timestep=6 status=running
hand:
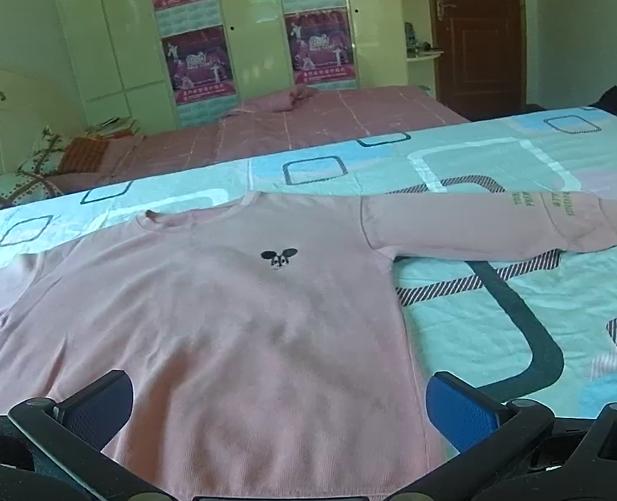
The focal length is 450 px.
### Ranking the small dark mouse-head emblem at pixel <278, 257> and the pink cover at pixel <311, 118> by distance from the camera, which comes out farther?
The pink cover.

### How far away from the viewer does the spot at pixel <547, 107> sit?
321.5 centimetres.

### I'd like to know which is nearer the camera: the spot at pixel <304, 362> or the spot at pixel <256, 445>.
The spot at pixel <256, 445>.

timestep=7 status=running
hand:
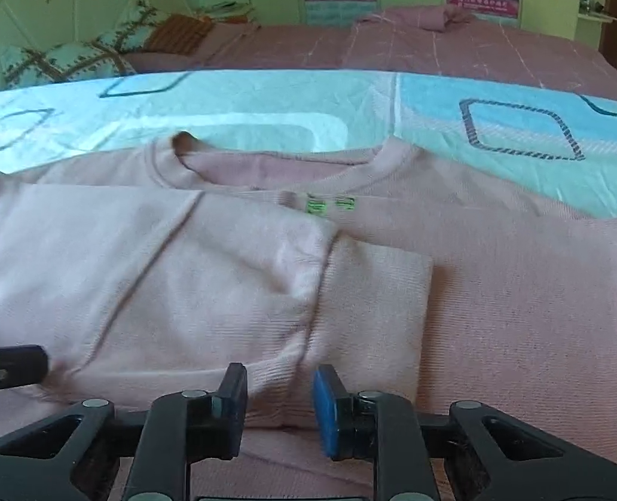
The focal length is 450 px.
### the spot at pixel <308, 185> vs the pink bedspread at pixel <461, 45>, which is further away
The pink bedspread at pixel <461, 45>.

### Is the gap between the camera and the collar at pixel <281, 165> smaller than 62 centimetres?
Yes.

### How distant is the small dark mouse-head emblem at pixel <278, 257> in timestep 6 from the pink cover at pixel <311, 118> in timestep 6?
145.4 centimetres.

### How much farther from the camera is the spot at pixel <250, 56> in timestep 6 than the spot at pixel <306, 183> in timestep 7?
228.1 centimetres.

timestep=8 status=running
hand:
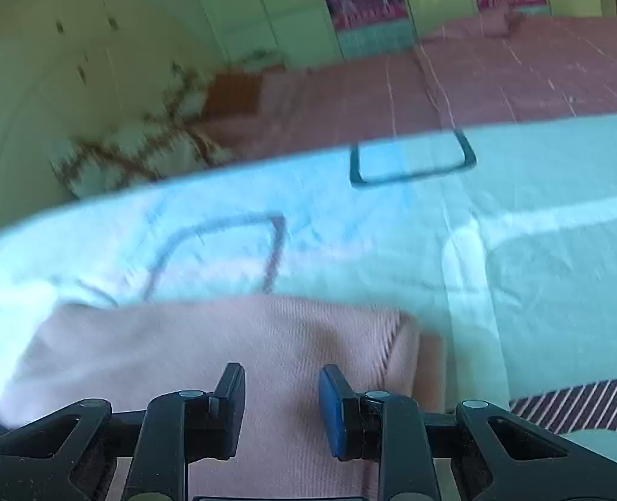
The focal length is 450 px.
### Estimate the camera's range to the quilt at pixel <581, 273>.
22.2 centimetres.

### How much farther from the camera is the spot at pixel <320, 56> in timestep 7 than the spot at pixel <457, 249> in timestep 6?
89.1 centimetres.

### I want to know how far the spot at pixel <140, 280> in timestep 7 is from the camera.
22.4 centimetres.

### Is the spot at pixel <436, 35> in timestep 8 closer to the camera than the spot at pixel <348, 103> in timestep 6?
Yes.

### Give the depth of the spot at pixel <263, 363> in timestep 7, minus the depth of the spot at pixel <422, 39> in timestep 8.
-132.1 centimetres.

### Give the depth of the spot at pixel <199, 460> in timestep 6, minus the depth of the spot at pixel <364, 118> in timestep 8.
-89.6 centimetres.

